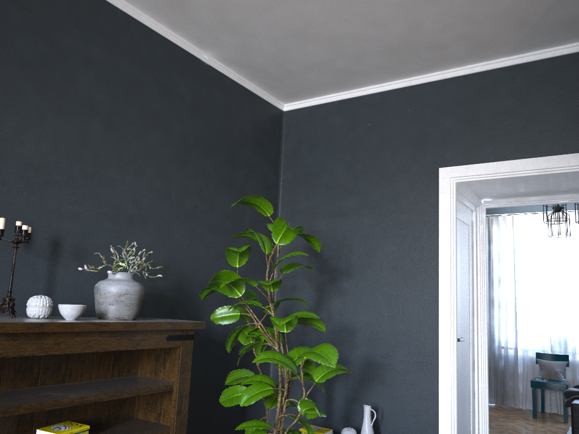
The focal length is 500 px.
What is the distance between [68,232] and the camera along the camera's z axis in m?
2.59

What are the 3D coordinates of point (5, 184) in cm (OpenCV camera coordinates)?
(-132, -19, 233)

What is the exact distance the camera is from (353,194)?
12.7ft

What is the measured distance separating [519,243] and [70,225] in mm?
6599

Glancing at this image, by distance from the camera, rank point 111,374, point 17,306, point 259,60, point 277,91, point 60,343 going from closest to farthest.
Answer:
point 60,343 < point 17,306 < point 111,374 < point 259,60 < point 277,91

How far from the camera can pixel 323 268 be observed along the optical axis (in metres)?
3.92

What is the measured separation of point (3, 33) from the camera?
2.36 metres

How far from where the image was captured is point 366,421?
3250mm

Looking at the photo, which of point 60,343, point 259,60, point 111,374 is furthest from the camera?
point 259,60

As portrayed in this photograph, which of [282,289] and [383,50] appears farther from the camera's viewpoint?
[282,289]

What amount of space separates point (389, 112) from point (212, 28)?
1.46 meters

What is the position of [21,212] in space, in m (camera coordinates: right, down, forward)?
(-1.28, -0.06, 2.39)

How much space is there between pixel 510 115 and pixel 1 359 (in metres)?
3.25

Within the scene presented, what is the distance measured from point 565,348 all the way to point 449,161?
15.6 feet

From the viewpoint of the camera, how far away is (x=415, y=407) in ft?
11.0

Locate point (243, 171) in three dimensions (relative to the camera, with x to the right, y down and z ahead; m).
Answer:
(-0.35, -0.41, 3.86)

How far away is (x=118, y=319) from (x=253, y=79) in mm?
2227

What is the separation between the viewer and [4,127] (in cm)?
234

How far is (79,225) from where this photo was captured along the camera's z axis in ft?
8.69

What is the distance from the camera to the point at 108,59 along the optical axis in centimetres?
285

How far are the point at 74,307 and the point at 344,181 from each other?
91.9 inches

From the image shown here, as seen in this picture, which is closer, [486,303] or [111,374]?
[111,374]
